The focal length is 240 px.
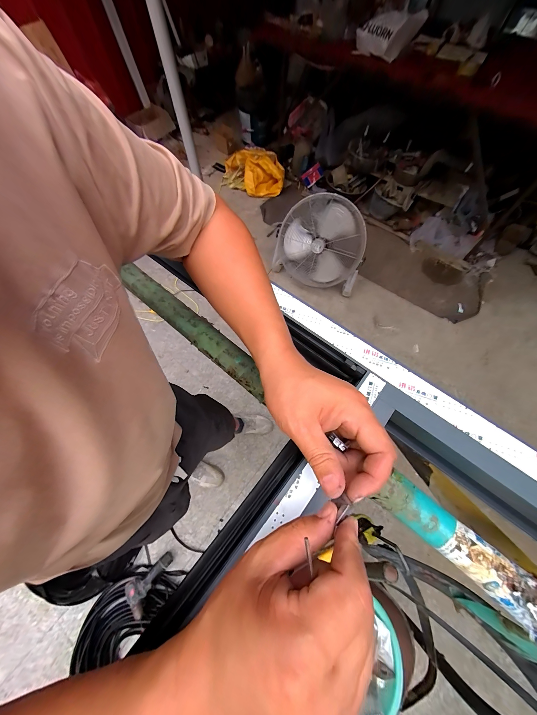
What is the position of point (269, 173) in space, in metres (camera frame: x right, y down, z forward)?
(0.010, -1.636, 2.101)

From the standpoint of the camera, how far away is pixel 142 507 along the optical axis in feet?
1.430

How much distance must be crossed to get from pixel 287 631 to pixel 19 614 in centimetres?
184.2

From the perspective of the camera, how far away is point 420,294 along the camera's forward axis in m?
1.829

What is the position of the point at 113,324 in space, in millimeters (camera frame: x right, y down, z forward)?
(-151, -32, 229)

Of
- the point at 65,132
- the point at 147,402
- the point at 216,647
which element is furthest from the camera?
the point at 147,402

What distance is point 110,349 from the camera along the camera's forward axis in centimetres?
23.5

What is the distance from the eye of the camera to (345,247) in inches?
58.31

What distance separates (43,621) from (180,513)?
103.1cm

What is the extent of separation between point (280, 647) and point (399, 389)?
0.262 meters

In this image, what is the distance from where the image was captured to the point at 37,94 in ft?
0.518

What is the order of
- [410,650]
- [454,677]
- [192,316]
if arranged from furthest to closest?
[410,650]
[454,677]
[192,316]

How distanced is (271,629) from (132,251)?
33.2cm

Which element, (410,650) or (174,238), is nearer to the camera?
(174,238)

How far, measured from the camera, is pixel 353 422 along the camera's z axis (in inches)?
7.85

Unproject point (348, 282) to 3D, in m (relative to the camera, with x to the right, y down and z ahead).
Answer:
(0.529, -0.496, 1.574)

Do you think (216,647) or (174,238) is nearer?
(216,647)

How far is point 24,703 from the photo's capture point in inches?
7.14

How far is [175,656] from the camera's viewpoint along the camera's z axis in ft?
0.522

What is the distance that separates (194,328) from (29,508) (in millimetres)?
299

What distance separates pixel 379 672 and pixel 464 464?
79.2 centimetres

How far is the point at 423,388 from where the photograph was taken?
0.298 metres

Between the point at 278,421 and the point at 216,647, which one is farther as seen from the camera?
the point at 278,421
